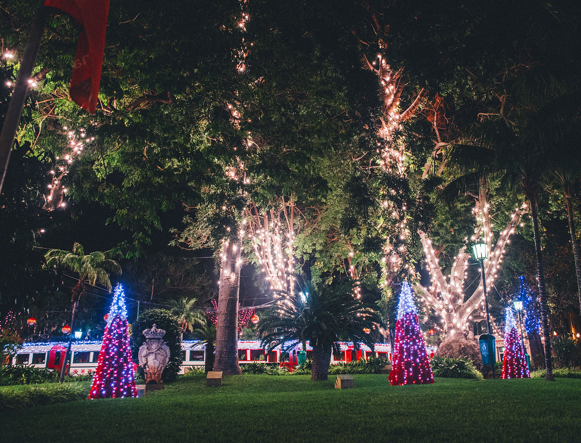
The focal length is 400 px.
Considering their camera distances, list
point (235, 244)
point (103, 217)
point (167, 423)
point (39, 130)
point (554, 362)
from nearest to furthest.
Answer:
point (167, 423)
point (39, 130)
point (235, 244)
point (554, 362)
point (103, 217)

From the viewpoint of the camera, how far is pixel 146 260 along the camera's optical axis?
32469 millimetres

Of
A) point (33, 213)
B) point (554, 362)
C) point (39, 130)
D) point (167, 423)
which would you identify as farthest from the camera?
point (554, 362)

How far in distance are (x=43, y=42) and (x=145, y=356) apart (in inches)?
407

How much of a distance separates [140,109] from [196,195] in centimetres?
277

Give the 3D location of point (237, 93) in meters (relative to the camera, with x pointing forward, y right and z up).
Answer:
(12.44, -1.68, 4.03)

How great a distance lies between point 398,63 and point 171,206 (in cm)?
871

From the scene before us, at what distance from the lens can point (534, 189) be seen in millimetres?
12680

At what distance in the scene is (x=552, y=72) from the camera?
37.7 feet

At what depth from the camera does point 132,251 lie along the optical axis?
12586 mm

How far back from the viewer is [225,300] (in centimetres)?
1661

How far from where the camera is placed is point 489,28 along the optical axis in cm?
1326

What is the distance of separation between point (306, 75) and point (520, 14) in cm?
769

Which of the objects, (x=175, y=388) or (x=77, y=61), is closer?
(x=77, y=61)

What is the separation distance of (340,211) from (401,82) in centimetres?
576

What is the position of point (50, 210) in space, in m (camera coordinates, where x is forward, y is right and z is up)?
(10.25, -6.22, 0.28)

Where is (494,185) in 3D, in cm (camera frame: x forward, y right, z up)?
(1844, 951, 167)

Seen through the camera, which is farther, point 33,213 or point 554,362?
point 554,362

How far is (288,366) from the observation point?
22.9m

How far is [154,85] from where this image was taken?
988cm

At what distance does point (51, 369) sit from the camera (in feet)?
70.3

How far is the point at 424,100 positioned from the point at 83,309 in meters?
27.3

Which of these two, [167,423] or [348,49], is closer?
[167,423]
